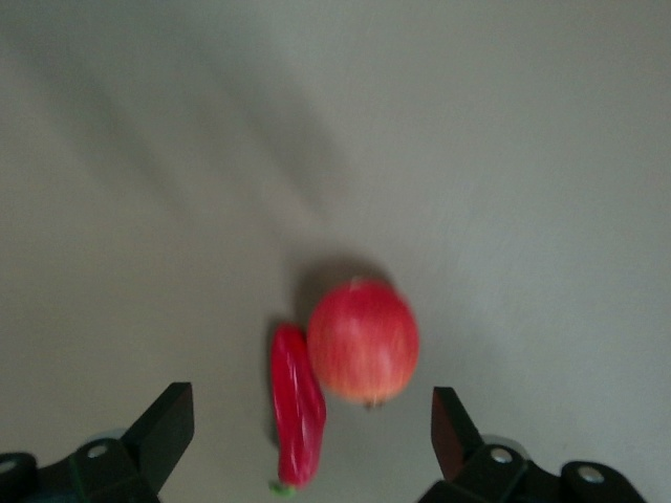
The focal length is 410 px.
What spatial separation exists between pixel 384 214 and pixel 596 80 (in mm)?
156

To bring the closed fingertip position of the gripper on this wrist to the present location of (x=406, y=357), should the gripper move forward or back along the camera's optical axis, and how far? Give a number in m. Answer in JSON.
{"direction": "forward", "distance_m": 0.095}

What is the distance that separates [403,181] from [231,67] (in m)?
0.131

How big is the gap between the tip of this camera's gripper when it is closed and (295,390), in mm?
141

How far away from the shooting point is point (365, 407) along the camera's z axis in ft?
1.104

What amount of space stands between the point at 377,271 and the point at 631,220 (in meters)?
0.180

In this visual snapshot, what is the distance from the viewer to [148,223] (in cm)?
28.4

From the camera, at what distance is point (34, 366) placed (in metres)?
0.323

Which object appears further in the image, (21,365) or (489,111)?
(21,365)

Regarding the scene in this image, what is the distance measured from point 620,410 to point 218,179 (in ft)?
1.209

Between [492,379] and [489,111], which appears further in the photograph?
[492,379]

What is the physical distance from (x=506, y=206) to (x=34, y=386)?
39.4cm

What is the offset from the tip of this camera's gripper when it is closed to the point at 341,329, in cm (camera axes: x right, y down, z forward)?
(1.2, -1.6, 8.9)

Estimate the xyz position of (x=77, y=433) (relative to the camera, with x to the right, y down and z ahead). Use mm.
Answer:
(-224, 152, 345)

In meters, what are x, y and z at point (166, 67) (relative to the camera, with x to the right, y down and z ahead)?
(-0.107, -0.117, 0.251)

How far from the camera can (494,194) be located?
10.85 inches

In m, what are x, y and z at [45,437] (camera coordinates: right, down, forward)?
(-0.252, 0.156, 0.347)

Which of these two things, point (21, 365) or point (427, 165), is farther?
point (21, 365)

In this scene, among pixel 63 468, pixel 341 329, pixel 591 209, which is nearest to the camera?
pixel 63 468

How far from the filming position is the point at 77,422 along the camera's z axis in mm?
342

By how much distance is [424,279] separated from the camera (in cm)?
29.7

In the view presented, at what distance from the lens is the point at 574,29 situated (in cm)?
24.3

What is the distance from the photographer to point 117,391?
1.087ft

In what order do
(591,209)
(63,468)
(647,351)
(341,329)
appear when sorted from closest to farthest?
(63,468) < (341,329) < (591,209) < (647,351)

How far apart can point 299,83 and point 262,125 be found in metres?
0.035

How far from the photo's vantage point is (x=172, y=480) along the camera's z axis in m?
0.363

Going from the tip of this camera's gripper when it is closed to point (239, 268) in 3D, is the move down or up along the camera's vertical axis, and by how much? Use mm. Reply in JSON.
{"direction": "up", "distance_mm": 53}
